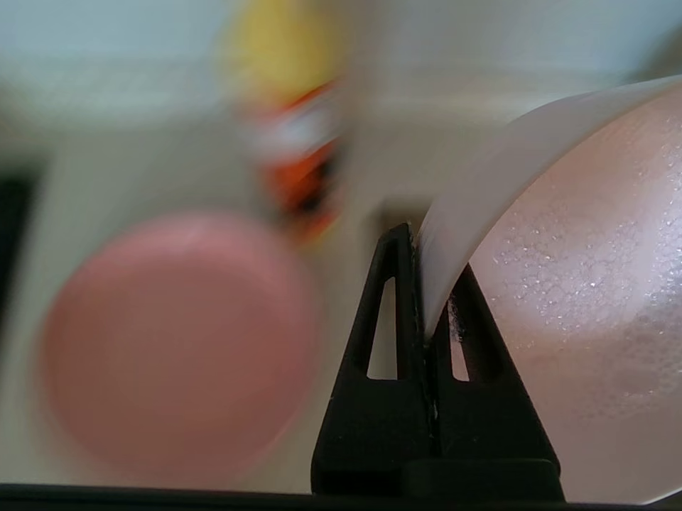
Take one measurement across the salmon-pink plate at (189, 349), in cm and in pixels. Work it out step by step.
Real span ≈ 20.7 cm
Endpoints: (38, 345), (315, 353)
Span in the image = sqrt((315 - 38)^2 + (353 - 345)^2) = 277 px
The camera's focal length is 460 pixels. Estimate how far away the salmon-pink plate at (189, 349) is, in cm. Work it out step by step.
Distance = focal length * real span / span in the image = 460 * 20.7 / 277 = 34.4 cm
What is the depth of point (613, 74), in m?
0.458
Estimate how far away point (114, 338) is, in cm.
35.6
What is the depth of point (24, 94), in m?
0.424
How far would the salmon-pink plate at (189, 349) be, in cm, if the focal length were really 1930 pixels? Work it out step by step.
Distance = focal length * real span / span in the image = 1930 * 20.7 / 277 = 144.2 cm
